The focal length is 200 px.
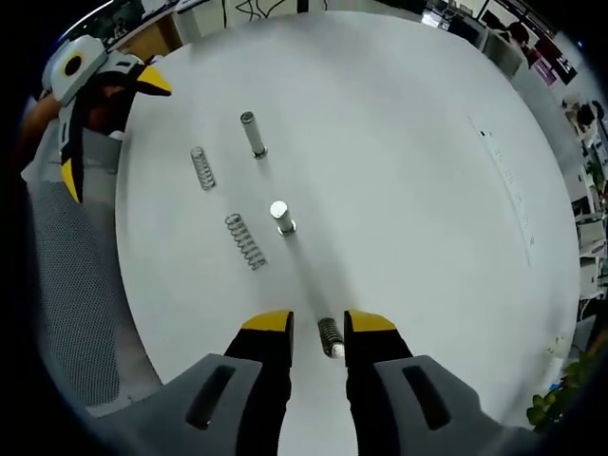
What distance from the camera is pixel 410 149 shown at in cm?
20.9

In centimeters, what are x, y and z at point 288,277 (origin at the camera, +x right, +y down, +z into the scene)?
(-2.1, 4.7, 17.3)

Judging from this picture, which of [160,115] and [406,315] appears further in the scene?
[160,115]

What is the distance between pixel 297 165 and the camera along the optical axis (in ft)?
0.646

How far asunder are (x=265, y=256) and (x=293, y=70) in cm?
26.0

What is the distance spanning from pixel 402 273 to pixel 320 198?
0.107 meters

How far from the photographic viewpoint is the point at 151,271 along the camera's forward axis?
6.55 inches

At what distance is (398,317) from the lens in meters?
0.168

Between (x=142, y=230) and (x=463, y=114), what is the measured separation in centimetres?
50.3

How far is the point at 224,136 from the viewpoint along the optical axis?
20.3cm

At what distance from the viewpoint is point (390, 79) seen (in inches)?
9.43

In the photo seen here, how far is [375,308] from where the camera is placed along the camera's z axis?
0.169 metres

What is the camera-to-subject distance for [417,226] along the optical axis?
0.617ft

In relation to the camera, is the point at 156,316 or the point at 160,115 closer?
the point at 156,316

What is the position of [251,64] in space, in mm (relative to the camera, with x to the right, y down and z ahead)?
(-98, -257, 237)

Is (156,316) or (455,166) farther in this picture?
(455,166)

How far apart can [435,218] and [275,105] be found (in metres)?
0.228
